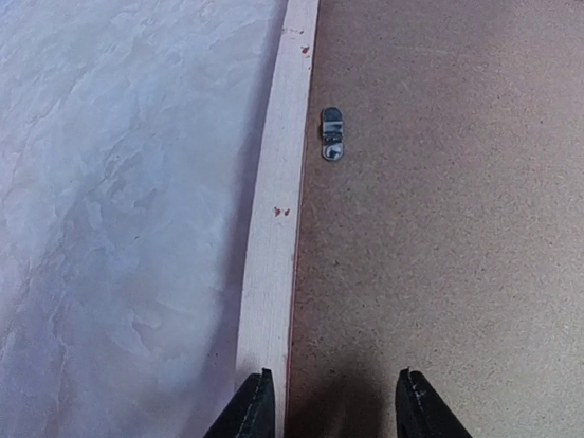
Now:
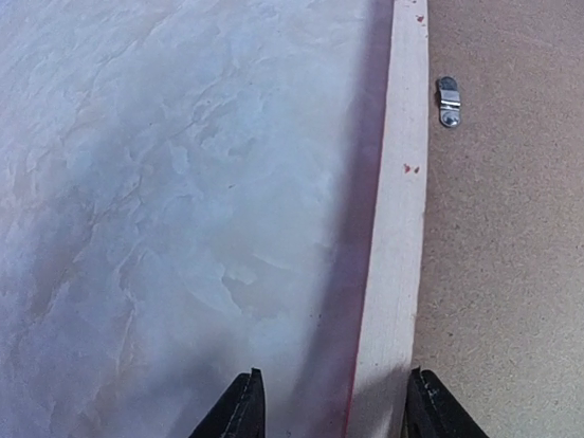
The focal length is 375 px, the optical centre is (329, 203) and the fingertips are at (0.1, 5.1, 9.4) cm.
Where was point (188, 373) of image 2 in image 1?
[112, 409]
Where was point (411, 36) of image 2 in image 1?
[293, 70]
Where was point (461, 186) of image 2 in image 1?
[342, 221]
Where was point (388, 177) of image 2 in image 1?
[259, 222]
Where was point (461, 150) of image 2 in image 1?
[343, 183]
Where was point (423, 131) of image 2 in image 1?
[296, 171]
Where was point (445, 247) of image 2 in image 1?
[324, 285]
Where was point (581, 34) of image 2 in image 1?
[493, 35]
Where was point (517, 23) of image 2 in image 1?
[418, 36]
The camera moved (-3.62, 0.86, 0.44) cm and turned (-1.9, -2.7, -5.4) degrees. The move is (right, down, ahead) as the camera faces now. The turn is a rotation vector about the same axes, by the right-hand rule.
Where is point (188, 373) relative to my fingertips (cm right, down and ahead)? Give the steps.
In image 1: (112, 409)
Lens distortion: too large to triangulate
Depth ≈ 11.4 cm
Right of the camera ≈ -4.9 cm
Down from the camera ≈ 5.9 cm
From the fingertips = (right, down, depth) − fingertips = (-4.9, 5.9, 11.4) − (0.1, 5.1, 9.4) = (-5.0, 0.8, 2.0) cm
Is that point where the fingertips would close? no
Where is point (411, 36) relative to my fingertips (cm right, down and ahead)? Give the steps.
In image 1: (293, 70)
Lens distortion: too large to triangulate
Depth ≈ 14.2 cm
Right of the camera ≈ 3.4 cm
Down from the camera ≈ -6.9 cm
From the fingertips = (right, down, depth) − fingertips = (3.4, -6.9, 14.2) − (0.1, 5.1, 9.4) = (3.3, -12.0, 4.8) cm
Is that point where the fingertips would close? no
